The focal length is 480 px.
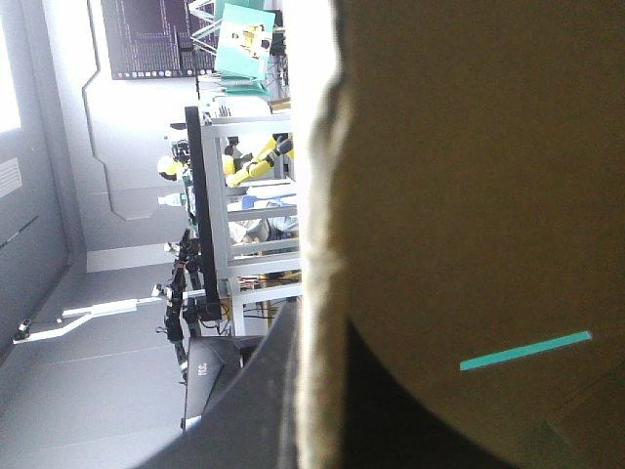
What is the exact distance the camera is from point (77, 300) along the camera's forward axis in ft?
14.226

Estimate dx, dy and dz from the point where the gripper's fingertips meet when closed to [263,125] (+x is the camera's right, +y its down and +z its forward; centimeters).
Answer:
(-16.8, -34.2, 164.3)

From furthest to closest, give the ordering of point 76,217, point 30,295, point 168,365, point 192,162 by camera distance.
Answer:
point 76,217 > point 30,295 > point 168,365 > point 192,162

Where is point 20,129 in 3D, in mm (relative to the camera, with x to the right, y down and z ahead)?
(-2411, -680, 4090)

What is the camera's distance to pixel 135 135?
4.662 metres

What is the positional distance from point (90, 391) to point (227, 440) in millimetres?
3530

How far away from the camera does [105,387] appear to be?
3.136m

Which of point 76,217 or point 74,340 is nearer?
point 74,340

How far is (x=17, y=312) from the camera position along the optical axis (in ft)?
12.338

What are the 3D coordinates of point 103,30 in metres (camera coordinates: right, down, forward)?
(-1.884, -1.648, 4.467)

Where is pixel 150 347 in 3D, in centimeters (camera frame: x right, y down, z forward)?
(-113.4, 98.5, 349.0)

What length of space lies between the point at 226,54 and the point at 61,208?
2.686 meters

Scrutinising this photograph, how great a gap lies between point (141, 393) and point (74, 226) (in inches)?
89.00

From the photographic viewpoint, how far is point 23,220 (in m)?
4.000

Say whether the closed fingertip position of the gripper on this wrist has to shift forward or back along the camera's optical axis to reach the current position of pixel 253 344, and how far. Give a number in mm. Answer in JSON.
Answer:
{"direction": "forward", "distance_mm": 1403}

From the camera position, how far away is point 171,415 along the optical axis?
2914 millimetres

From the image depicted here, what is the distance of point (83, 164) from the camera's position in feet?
15.221

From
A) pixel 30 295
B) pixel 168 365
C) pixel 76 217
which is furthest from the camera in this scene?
pixel 76 217

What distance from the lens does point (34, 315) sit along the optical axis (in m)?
4.020

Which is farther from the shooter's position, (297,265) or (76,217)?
(76,217)

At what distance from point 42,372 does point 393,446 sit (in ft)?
12.579

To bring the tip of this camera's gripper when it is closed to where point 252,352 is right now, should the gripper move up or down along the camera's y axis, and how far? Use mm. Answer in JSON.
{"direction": "down", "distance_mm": 407}

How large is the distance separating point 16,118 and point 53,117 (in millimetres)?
483

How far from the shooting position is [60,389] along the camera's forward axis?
3.137 meters

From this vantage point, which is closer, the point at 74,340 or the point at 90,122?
the point at 74,340

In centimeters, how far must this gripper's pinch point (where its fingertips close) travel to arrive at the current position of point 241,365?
141.6

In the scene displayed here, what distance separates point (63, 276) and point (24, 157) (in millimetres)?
1158
